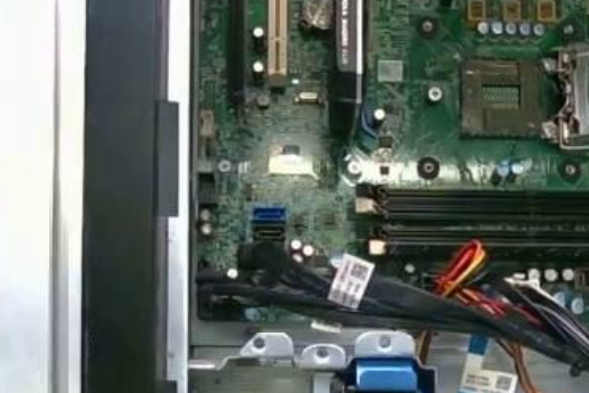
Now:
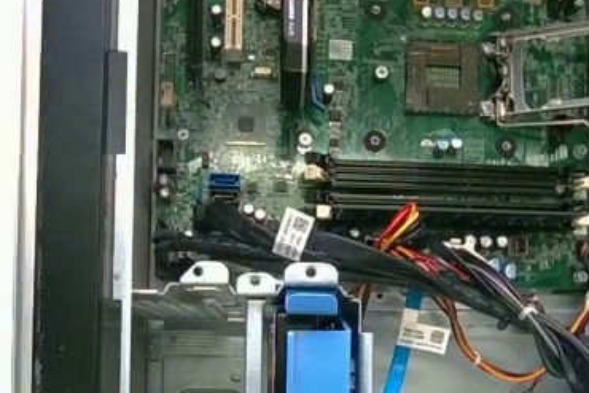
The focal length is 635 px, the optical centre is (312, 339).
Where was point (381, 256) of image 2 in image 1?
[445, 304]
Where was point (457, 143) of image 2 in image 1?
[517, 169]
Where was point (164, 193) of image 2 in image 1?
[206, 230]
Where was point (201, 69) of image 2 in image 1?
[243, 95]
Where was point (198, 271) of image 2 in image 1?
[259, 342]
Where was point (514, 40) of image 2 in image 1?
[578, 56]
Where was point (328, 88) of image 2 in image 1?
[379, 113]
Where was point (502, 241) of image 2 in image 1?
[568, 274]
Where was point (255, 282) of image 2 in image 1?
[322, 354]
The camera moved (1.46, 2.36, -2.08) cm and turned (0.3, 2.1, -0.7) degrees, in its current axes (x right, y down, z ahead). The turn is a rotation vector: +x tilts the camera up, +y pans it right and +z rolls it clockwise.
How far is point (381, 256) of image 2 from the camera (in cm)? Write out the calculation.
In image 1: (445, 304)
Lens distortion: small
Corrected for the turn = (445, 304) rotated by (-0.3, -2.1, 0.7) degrees = (421, 309)
Shift in y = 309 − 256 = 53 px
Pixels from centre = 309 − 339 = -30 px
Depth = (focal length × move down − pixels from centre × move ahead) / shift = (635 × 2.36 − (-30) × (-2.08)) / 53 = (1498.6 − 62.4) / 53 = 1436.2 / 53 = 27.1 cm
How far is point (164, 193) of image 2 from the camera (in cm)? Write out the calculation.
In image 1: (206, 230)
Lens distortion: small
Corrected for the turn = (206, 230) rotated by (-0.3, -2.1, 0.7) degrees = (183, 231)
Shift in y = 231 − 193 = 38 px
Pixels from centre = 231 − 339 = -108 px
Depth = (focal length × move down − pixels from centre × move ahead) / shift = (635 × 2.36 − (-108) × (-2.08)) / 38 = (1498.6 − 224.64) / 38 = 1273.96 / 38 = 33.5 cm
